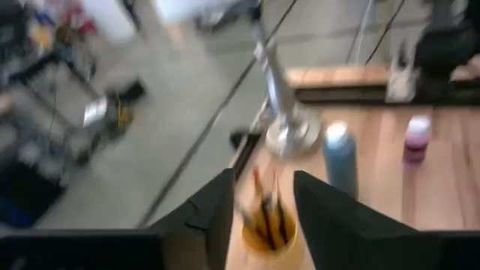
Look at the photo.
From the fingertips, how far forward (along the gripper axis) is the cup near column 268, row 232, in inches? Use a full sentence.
The remaining forward travel before the fingers are even with the cup near column 268, row 232 is 7.7 inches.
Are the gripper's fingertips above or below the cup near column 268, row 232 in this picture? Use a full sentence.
The gripper's fingertips appear above the cup near column 268, row 232 in the picture.
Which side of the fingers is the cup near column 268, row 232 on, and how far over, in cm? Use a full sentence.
The left/right gap between the gripper fingers and the cup near column 268, row 232 measures 2.8 centimeters to the right.
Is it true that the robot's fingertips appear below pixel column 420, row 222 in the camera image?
No.
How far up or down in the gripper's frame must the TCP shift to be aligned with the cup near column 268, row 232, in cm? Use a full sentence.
The up/down move of the end effector in its own frame that lines it up with the cup near column 268, row 232 is 20.2 centimeters down.
